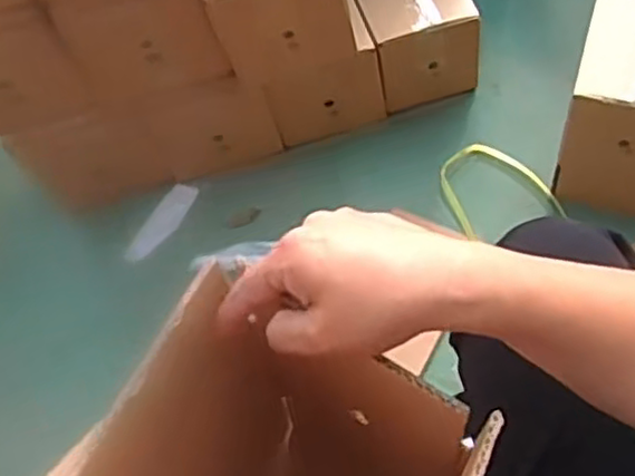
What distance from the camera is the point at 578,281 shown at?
0.359 m

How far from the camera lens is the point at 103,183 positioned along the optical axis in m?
1.127

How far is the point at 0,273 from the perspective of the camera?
116.4cm

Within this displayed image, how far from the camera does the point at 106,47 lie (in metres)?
0.969

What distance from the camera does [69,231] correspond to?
3.841ft

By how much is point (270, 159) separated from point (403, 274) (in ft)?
2.730

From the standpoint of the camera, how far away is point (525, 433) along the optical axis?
0.574m

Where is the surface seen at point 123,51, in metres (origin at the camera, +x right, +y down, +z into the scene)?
(-0.222, -0.229, 0.977)

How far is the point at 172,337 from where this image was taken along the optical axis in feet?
1.323

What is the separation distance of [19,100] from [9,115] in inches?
0.98

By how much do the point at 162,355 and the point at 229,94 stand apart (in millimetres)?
695

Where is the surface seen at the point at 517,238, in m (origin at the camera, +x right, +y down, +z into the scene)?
(0.170, 0.000, 0.615)

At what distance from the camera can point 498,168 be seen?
1.091 m

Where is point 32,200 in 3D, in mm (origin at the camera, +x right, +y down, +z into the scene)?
(-384, -60, 1196)

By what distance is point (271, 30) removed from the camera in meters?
0.970
